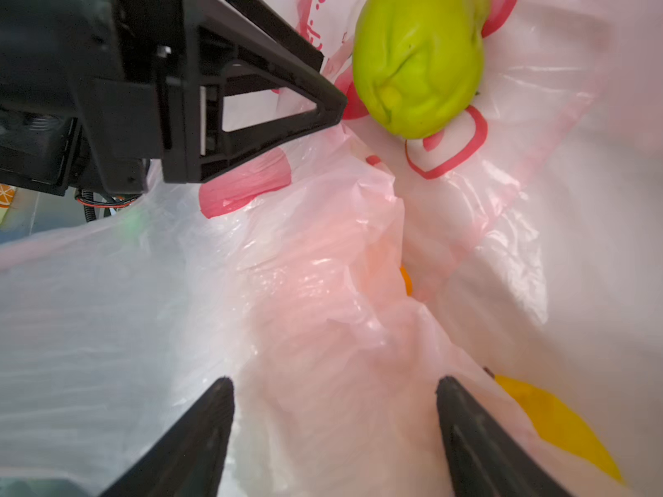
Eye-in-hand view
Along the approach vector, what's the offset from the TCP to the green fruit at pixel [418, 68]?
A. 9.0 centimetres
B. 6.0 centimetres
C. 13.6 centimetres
A. 9.0 centimetres

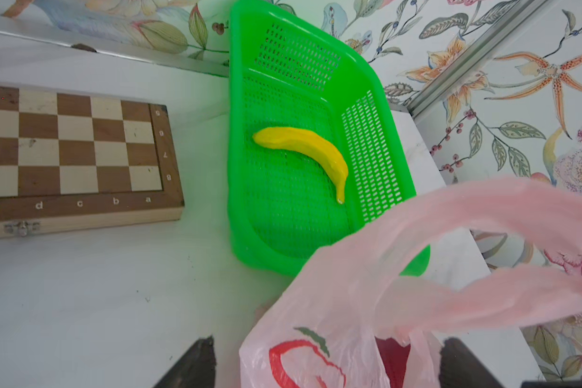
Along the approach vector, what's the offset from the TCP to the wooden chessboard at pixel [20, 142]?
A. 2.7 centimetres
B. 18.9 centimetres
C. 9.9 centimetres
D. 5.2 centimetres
B. 18.9 centimetres

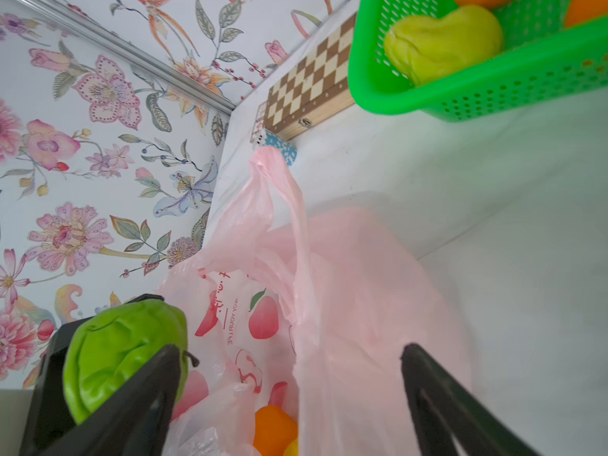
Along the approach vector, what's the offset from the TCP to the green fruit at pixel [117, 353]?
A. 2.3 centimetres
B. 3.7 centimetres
B. 3.7 centimetres

